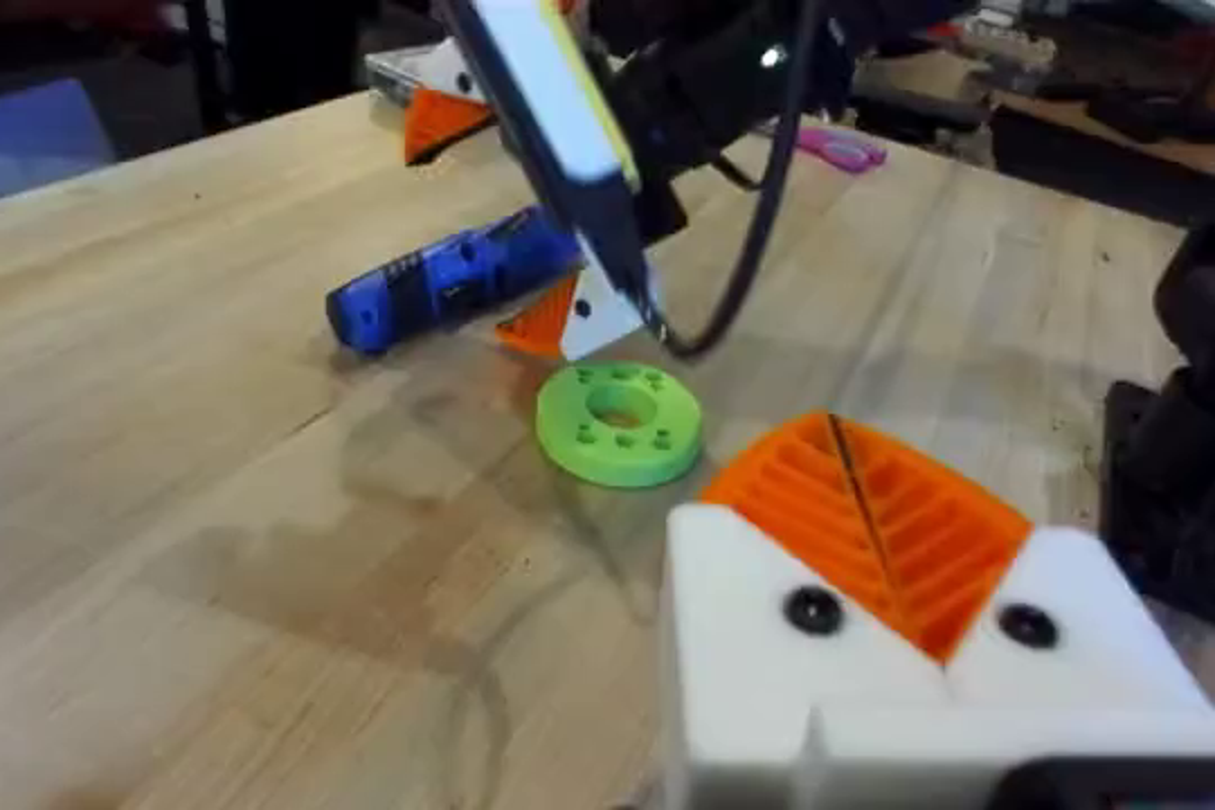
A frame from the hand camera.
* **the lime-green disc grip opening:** 86 millimetres.
